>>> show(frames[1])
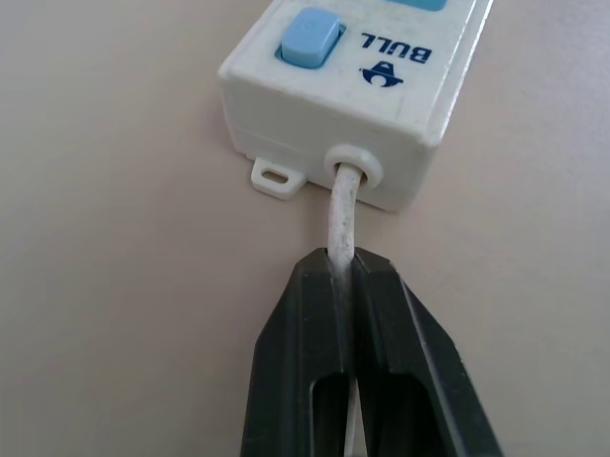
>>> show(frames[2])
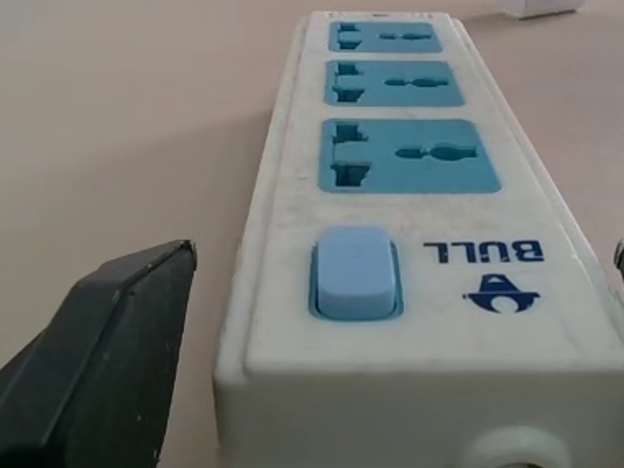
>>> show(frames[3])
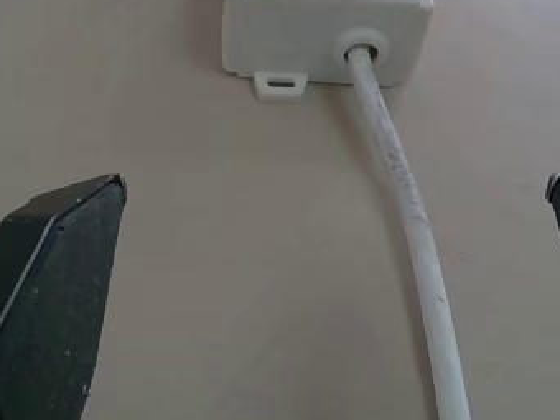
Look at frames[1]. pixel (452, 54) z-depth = 10 cm
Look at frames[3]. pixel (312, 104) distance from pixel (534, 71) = 8 cm
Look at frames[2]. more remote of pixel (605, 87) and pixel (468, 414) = pixel (605, 87)
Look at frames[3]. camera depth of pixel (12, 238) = 7 cm
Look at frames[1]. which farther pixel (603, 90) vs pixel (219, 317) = pixel (603, 90)
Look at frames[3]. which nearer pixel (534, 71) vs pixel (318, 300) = pixel (318, 300)
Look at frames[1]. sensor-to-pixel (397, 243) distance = 11 cm
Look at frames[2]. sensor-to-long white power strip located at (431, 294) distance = 9 cm
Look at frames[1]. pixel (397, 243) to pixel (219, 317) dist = 5 cm
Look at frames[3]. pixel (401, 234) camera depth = 17 cm
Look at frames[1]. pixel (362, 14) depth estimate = 10 cm
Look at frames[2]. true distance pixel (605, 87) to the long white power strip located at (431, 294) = 20 cm
